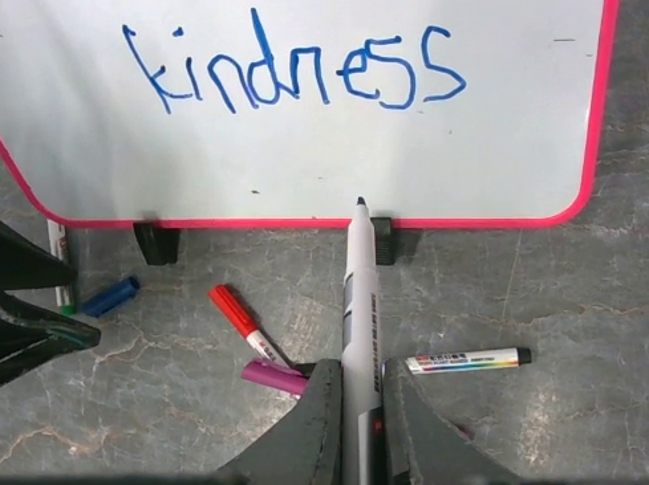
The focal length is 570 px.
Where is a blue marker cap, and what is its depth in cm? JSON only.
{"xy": [120, 293], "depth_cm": 38.7}
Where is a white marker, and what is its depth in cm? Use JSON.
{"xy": [361, 357], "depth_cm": 13.3}
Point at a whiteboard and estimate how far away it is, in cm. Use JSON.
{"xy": [190, 105], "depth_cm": 30.7}
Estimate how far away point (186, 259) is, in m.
0.388
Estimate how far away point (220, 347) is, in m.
0.380
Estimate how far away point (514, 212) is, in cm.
31.3
